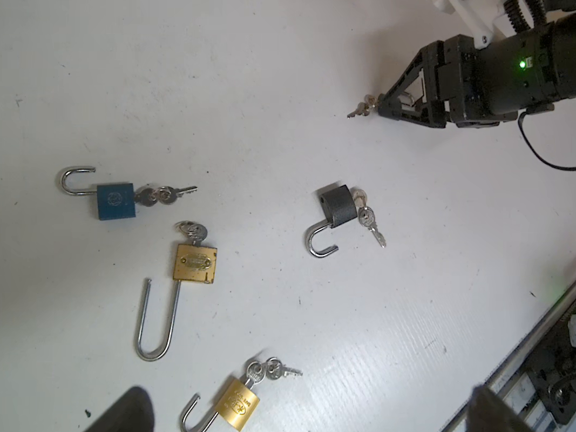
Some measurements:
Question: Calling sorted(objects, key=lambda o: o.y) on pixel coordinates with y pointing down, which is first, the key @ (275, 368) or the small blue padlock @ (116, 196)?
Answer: the small blue padlock

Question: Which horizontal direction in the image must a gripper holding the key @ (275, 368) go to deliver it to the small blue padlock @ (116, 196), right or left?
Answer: left

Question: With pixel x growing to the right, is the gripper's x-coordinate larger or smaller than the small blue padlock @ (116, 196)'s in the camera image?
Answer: larger

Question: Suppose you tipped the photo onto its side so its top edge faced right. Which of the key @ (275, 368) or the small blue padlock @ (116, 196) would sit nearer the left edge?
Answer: the key

